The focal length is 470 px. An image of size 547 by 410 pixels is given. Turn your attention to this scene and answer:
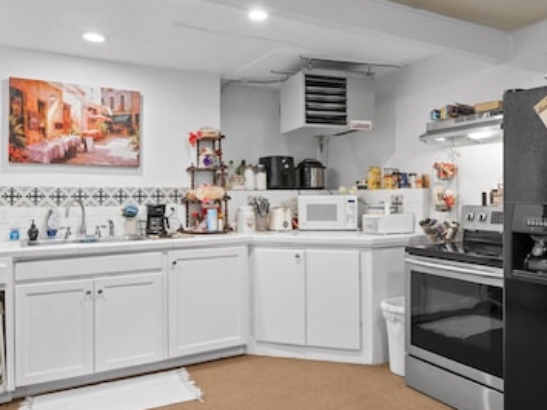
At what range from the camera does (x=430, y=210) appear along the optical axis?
12.3ft

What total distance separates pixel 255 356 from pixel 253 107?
2.37 metres

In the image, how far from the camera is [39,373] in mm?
3016

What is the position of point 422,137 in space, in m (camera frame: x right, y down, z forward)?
(1.08, -0.49, 3.37)

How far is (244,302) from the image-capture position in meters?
3.68

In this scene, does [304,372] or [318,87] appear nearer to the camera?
[304,372]

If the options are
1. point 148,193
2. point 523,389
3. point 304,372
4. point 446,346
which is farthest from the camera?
point 148,193

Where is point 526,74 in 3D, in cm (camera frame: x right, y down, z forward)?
(175, -90, 318)

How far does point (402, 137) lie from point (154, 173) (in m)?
2.17

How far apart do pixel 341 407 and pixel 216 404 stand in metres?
0.74

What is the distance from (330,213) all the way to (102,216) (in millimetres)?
1849

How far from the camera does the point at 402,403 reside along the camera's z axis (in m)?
2.84

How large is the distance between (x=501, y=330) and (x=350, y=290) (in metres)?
1.17

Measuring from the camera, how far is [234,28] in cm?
306

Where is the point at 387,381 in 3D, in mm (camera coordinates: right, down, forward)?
(758, 1164, 3157)

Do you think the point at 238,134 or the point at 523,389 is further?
the point at 238,134

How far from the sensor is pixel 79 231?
12.2 ft

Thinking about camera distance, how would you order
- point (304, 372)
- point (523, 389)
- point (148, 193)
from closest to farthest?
point (523, 389), point (304, 372), point (148, 193)

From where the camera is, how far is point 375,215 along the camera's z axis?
146 inches

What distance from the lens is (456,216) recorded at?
11.7 ft

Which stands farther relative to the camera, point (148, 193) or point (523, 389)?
point (148, 193)

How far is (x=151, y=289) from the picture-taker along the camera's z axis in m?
3.33

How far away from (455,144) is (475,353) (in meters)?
1.57
